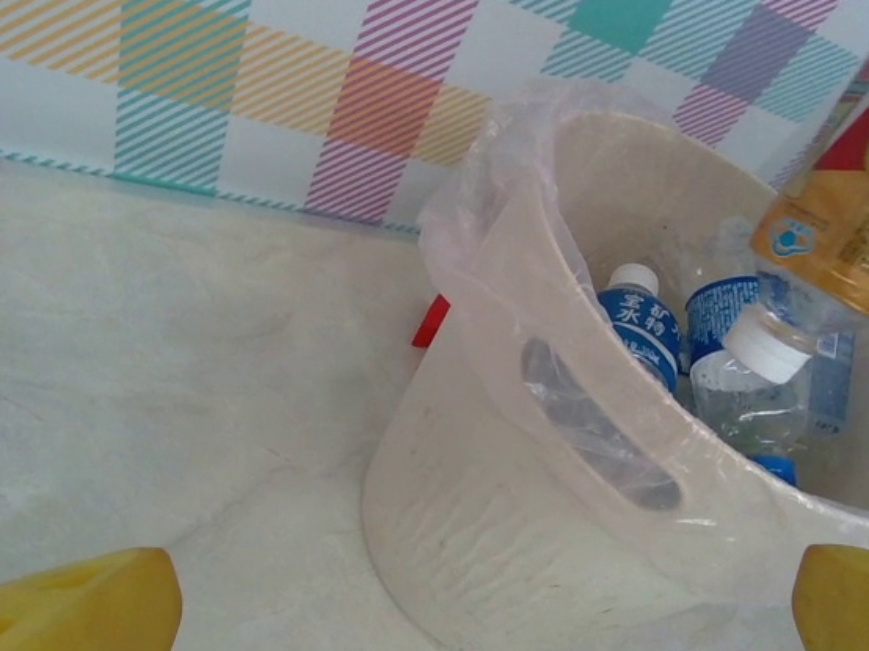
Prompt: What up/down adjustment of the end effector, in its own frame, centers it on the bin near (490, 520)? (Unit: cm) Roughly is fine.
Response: Down by 14 centimeters

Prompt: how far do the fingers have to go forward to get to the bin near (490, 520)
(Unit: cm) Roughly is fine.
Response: Around 18 centimeters

